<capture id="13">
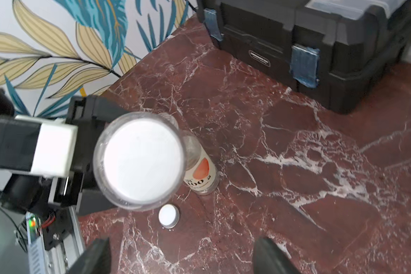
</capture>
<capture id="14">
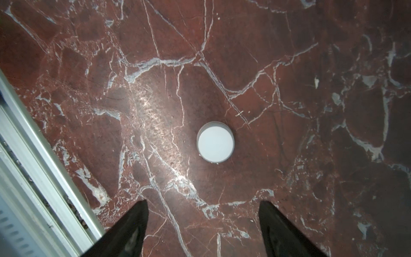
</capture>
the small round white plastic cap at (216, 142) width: 39 mm
